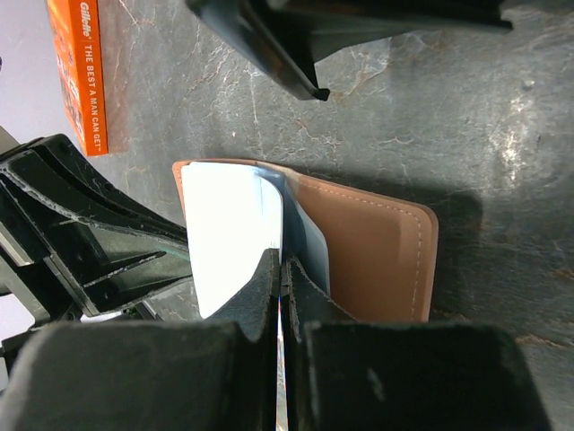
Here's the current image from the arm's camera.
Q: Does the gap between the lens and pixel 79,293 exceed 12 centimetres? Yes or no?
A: Yes.
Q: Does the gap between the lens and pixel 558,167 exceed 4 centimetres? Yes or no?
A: Yes.
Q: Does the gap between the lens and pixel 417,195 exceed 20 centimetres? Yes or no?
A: No.
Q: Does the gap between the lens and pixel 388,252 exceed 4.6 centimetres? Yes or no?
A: Yes.
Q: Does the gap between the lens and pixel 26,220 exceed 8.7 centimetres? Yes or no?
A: Yes.
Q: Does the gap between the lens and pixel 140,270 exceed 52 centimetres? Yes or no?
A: No.
